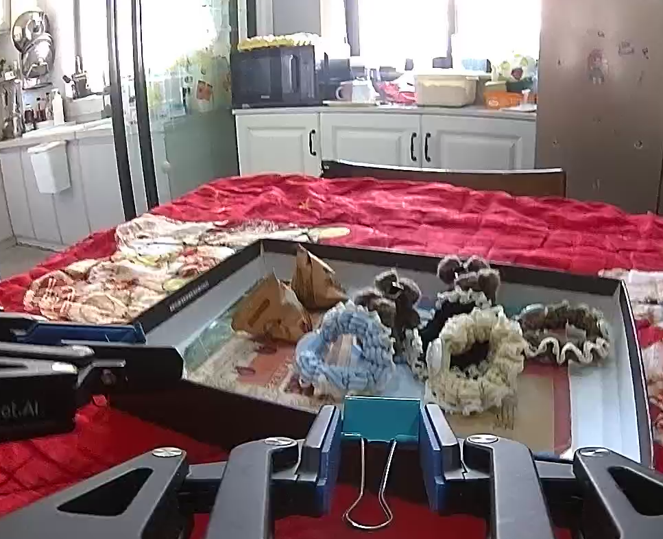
Pixel column 345, row 45 is how far from pixel column 304, row 94? Answer in meters. No need to be exact. Return JSON. -> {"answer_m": 0.4}
Pixel column 192, row 453 is how far from pixel column 585, row 44? Answer in meters. No need to be exact. Return JSON. -> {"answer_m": 1.4}
Pixel column 492, row 317 is how far from pixel column 362, row 94? Answer in meters. No need to be exact. Return JSON. -> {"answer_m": 1.9}
what is distance of pixel column 362, row 94 to the camera
Answer in meters. No need to be exact. Return JSON. -> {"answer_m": 2.1}
Depth to pixel column 304, row 94, please. Answer in meters. No need to be exact. Return JSON. -> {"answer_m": 2.1}
Please identify which of pixel column 345, row 45 and pixel column 585, row 44 is nearest the camera. Return JSON. -> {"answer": "pixel column 585, row 44"}
how far away is pixel column 492, row 317 from the camera in this shot
Answer in meters. No need to be exact. Return JSON. -> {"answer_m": 0.3}
